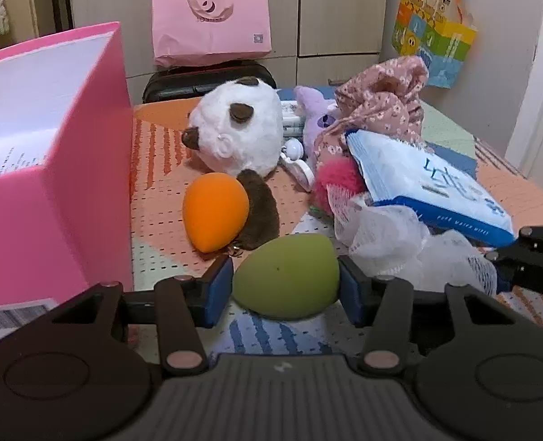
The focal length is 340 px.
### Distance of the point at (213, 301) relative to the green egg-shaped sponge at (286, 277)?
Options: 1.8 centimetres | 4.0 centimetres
4.0 centimetres

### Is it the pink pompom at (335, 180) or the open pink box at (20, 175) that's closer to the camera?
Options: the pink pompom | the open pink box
the open pink box

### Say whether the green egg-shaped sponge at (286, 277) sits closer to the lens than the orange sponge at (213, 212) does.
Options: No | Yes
Yes

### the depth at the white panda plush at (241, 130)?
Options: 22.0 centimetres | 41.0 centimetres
22.0 centimetres

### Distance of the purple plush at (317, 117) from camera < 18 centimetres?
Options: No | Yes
No

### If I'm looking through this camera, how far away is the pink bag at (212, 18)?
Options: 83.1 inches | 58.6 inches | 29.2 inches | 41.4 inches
29.2 inches

